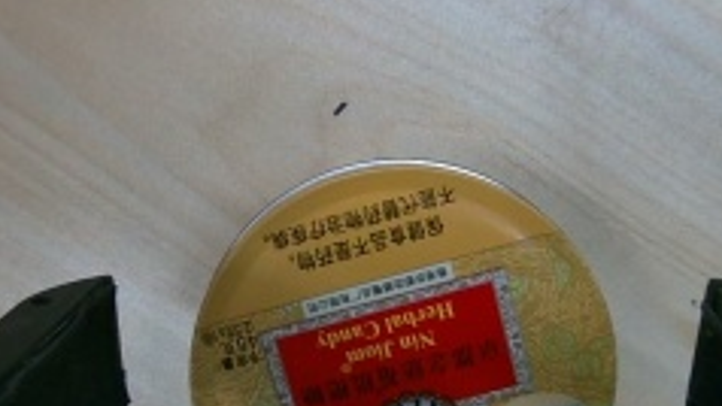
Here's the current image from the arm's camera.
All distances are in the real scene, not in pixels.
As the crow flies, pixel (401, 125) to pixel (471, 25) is 2.2 cm.
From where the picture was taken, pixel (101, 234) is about 12.7 cm away.
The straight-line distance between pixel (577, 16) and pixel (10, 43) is 10.6 cm.
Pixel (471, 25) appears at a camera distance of 12.7 cm.
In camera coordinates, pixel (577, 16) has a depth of 12.7 cm.
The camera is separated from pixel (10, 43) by 12.4 cm.
